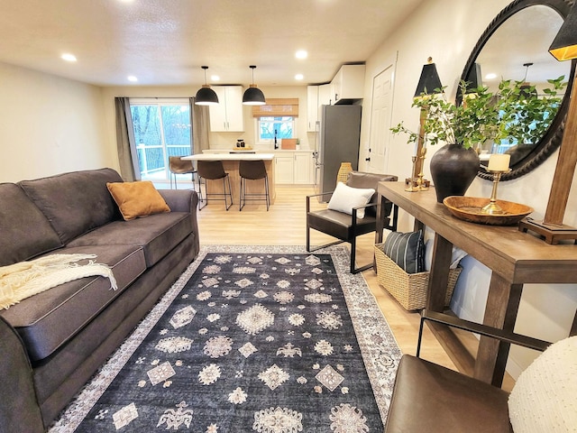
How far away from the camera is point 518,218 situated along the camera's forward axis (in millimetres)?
1203

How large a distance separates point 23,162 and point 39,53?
206 centimetres

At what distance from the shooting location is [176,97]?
688 cm

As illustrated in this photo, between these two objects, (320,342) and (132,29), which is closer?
(320,342)

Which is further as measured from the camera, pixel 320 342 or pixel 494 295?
pixel 320 342

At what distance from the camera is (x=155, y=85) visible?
6.61 metres

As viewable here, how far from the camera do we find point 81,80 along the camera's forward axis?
6113 millimetres

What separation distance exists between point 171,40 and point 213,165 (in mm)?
1813

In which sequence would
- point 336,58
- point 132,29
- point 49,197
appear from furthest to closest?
1. point 336,58
2. point 132,29
3. point 49,197

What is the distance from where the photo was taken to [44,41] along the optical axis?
11.7 ft

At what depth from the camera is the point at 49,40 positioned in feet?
11.5

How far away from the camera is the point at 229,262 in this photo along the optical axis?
282 cm

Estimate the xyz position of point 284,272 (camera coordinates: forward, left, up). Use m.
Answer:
(2.59, 0.04, -0.52)

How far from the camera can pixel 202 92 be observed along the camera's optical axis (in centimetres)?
475

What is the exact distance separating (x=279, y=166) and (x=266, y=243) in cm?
399

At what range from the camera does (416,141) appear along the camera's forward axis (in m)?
2.04

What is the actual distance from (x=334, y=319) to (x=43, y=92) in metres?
6.76

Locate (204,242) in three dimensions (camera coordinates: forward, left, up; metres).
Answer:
(3.37, 1.01, -0.31)

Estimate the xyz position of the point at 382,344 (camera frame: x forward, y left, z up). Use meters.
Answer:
(1.69, -0.57, -0.77)

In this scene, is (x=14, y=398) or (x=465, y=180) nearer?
(x=14, y=398)

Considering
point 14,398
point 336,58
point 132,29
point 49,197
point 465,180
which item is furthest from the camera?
point 336,58

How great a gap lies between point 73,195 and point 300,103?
18.8 ft

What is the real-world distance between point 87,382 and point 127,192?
5.13ft
